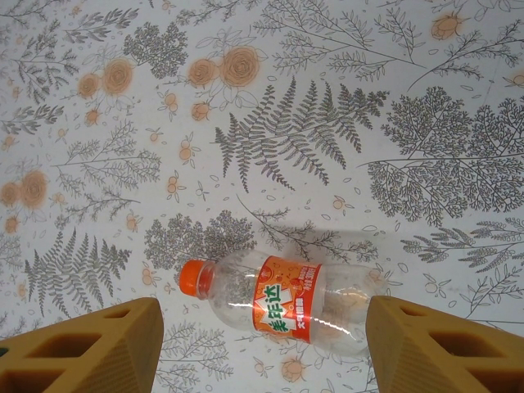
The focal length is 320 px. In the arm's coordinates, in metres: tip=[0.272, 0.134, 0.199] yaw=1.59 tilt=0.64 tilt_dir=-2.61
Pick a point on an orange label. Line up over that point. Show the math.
Orange label: pixel (282, 300)
Where the gripper would land: (341, 255)
Gap right in the picture ~ -0.032 m
Gap up in the picture ~ -0.025 m
Picture right, in the arm's axes = (cos(yaw), sin(yaw)) = (cos(1.59), sin(1.59)) = (-0.019, 1.000)
Picture up, in the arm's axes = (-sin(yaw), cos(yaw)) = (-1.000, -0.019)
Move = gap right * picture right + gap up * picture up = -0.032 * (-0.019, 1.000) + (-0.025) * (-1.000, -0.019) = (0.026, -0.032) m
New position = tip + move = (0.272, 0.134) + (0.026, -0.032) = (0.298, 0.102) m
Length of the move = sqrt(0.026**2 + (-0.032)**2) = 0.041 m
Already lined up (within 0.02 m)? 0.041 >= 0.02, so no
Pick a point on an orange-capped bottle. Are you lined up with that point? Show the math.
Orange-capped bottle: pixel (312, 303)
Where the gripper would land: (341, 255)
Gap right in the picture ~ -0.012 m
Gap up in the picture ~ -0.026 m
Picture right, in the arm's axes = (cos(yaw), sin(yaw)) = (cos(1.59), sin(1.59)) = (-0.019, 1.000)
Picture up, in the arm's axes = (-sin(yaw), cos(yaw)) = (-1.000, -0.019)
Move = gap right * picture right + gap up * picture up = -0.012 * (-0.019, 1.000) + (-0.026) * (-1.000, -0.019) = (0.026, -0.012) m
New position = tip + move = (0.272, 0.134) + (0.026, -0.012) = (0.298, 0.122) m
Length of the move = sqrt(0.026**2 + (-0.012)**2) = 0.029 m
Lined up (within 0.02 m)? 0.029 >= 0.02, so no
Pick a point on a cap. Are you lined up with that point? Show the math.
Cap: pixel (190, 273)
Where the gripper would land: (341, 255)
Gap right in the picture ~ -0.114 m
Gap up in the picture ~ -0.014 m
Picture right, in the arm's axes = (cos(yaw), sin(yaw)) = (cos(1.59), sin(1.59)) = (-0.019, 1.000)
Picture up, in the arm's axes = (-sin(yaw), cos(yaw)) = (-1.000, -0.019)
Move = gap right * picture right + gap up * picture up = -0.114 * (-0.019, 1.000) + (-0.014) * (-1.000, -0.019) = (0.016, -0.114) m
New position = tip + move = (0.272, 0.134) + (0.016, -0.114) = (0.288, 0.020) m
Length of the move = sqrt(0.016**2 + (-0.114)**2) = 0.115 m
Lined up (within 0.02 m)? 0.115 >= 0.02, so no
